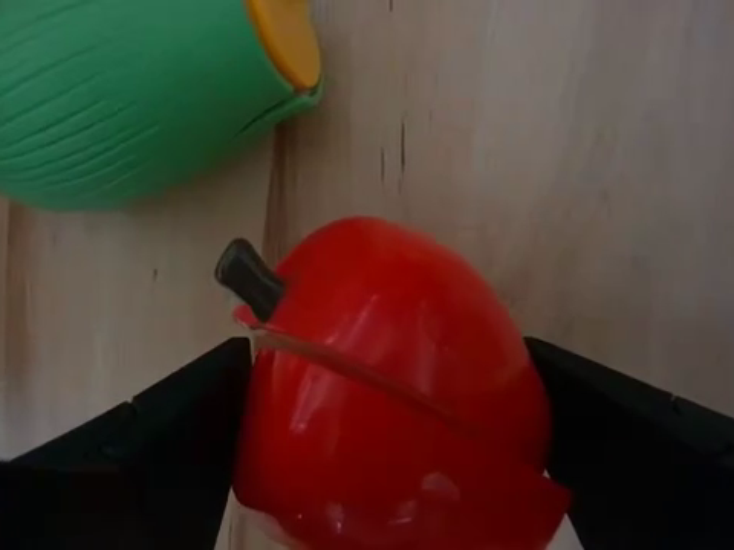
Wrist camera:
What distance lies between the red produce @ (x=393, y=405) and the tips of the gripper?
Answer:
From the fingertips, the distance to the red produce @ (x=393, y=405) comes to 37 mm.
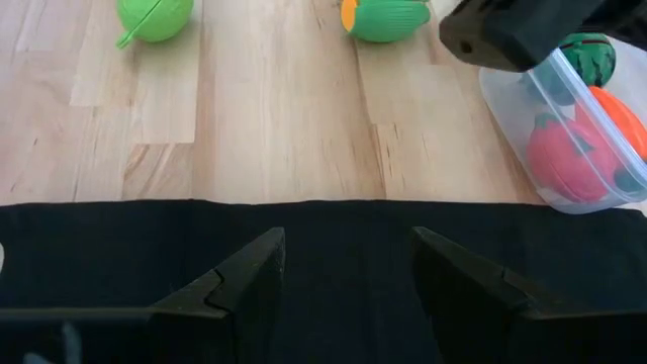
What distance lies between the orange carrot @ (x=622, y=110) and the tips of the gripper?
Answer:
From the fingertips, the distance to the orange carrot @ (x=622, y=110) comes to 252 mm.
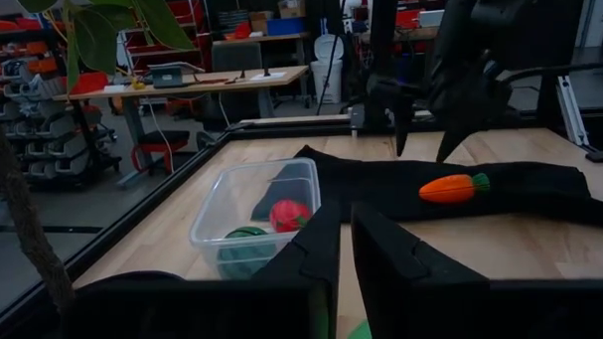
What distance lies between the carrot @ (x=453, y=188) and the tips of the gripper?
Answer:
From the fingertips, the distance to the carrot @ (x=453, y=188) comes to 376 mm.
